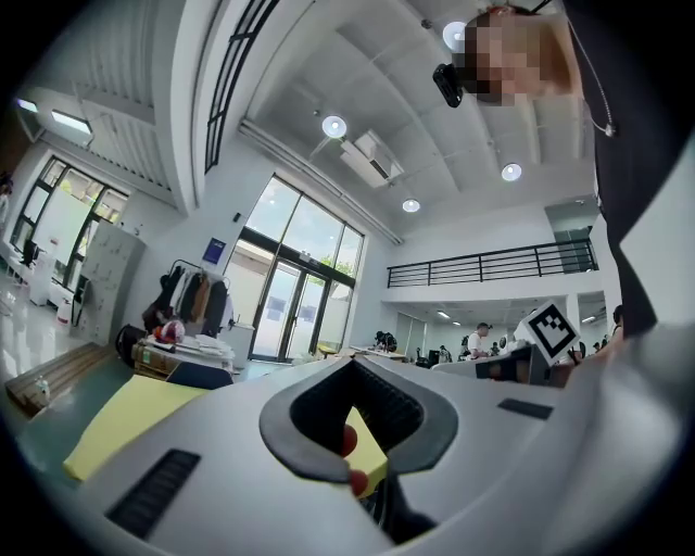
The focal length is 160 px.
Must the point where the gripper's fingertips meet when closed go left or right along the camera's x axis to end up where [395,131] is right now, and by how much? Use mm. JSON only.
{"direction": "right", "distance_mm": 1189}

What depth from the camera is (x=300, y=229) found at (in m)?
4.167

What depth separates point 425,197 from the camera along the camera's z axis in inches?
201.55

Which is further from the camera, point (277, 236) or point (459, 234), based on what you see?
point (459, 234)

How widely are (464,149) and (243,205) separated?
5706 millimetres

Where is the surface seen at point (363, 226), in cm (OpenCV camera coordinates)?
(44.1, -164.8, 535.5)

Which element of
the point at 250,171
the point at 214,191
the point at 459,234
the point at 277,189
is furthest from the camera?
the point at 459,234

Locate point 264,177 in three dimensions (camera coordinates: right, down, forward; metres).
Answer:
(-2.027, -2.327, 3.299)

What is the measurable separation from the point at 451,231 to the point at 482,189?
187.1 cm

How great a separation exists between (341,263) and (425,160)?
397.9 cm

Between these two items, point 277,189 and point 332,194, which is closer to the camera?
point 277,189

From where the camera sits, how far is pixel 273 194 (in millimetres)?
3696

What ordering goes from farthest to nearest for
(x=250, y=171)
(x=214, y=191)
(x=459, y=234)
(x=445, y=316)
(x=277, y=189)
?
(x=445, y=316), (x=459, y=234), (x=277, y=189), (x=250, y=171), (x=214, y=191)

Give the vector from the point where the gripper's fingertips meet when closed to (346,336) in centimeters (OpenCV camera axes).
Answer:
(-9.8, 171.3, 450.4)

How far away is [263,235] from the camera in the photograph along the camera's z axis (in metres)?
3.479

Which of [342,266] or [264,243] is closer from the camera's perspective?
[264,243]

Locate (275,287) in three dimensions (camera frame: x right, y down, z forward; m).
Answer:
(-1.742, 0.273, 3.630)

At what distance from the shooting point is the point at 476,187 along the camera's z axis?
4193 millimetres

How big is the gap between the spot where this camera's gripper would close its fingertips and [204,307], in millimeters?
3074

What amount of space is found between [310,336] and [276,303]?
4.024 ft

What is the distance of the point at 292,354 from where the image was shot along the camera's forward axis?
3675 millimetres

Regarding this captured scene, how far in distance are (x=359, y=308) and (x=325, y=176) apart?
385.5 cm

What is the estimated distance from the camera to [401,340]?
6.441 meters

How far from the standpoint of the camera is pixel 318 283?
4.424 metres

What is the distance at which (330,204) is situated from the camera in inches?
179.85

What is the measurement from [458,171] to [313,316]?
6002 mm

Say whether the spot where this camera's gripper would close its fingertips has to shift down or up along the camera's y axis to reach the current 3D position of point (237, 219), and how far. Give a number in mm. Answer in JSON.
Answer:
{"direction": "up", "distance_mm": 1182}
